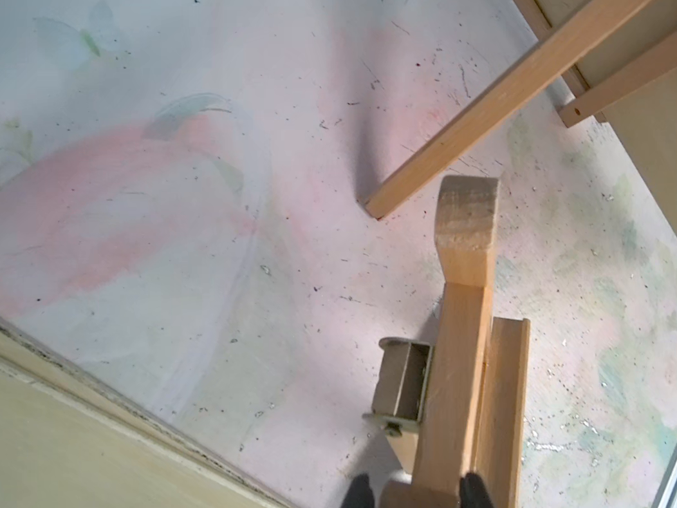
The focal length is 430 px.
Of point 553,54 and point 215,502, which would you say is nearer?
point 553,54

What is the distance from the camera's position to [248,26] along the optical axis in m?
0.31

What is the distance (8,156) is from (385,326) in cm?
24.5

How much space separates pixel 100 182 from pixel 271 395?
161 mm

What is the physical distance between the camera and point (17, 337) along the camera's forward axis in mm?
267

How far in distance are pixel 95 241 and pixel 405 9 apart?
274 mm

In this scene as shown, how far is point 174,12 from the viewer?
30.1cm

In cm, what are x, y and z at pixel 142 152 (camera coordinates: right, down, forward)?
(-11.7, -5.9, 29.2)

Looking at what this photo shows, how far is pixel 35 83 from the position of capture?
0.28m

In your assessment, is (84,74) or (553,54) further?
(84,74)

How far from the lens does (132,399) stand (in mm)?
282

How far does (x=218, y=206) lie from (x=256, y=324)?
7.7 centimetres

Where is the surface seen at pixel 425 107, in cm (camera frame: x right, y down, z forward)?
(7.4, -11.4, 34.7)

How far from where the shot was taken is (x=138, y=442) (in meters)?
0.28

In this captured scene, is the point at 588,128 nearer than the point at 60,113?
No

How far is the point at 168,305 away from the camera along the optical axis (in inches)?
11.43

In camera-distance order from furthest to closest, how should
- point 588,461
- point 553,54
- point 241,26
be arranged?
point 588,461
point 241,26
point 553,54

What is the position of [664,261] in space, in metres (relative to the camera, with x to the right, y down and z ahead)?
(0.357, 0.009, 0.417)

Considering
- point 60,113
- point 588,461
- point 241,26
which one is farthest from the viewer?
point 588,461

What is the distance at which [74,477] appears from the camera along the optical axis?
268 millimetres

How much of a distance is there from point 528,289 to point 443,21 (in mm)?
232

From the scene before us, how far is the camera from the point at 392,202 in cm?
31.3

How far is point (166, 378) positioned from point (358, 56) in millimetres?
247
